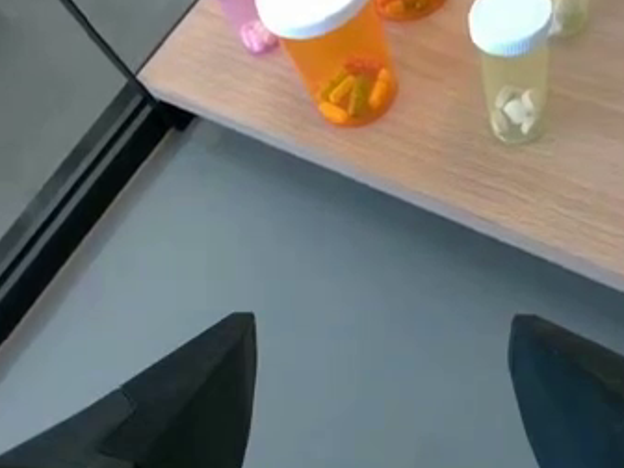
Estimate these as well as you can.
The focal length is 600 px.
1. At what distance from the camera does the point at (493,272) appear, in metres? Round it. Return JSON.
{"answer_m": 0.27}
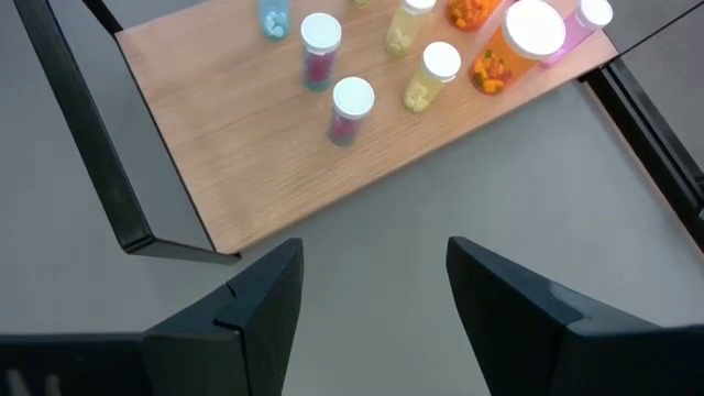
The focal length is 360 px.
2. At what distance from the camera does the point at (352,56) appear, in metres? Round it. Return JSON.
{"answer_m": 0.30}
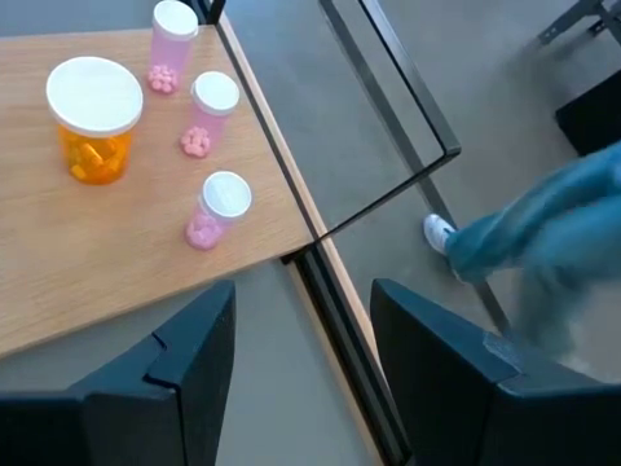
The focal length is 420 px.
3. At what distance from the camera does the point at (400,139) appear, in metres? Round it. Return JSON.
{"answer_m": 1.61}
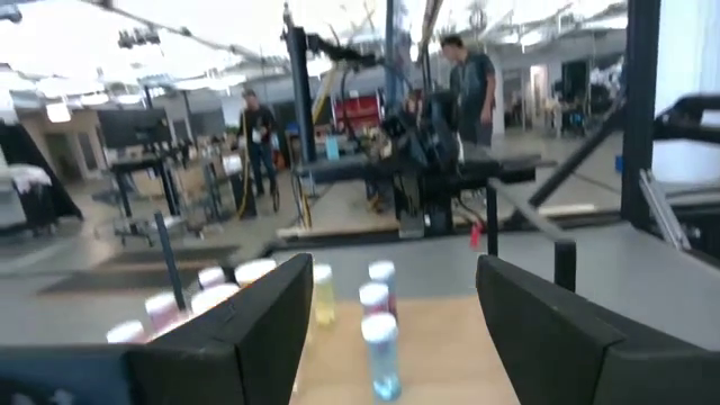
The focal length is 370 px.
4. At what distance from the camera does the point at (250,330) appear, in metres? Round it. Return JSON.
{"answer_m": 0.06}
